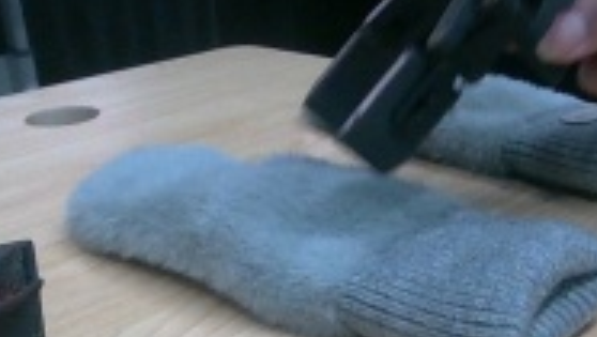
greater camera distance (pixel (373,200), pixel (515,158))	pixel (515,158)
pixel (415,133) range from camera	23.8 cm
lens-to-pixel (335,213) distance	25.8 cm
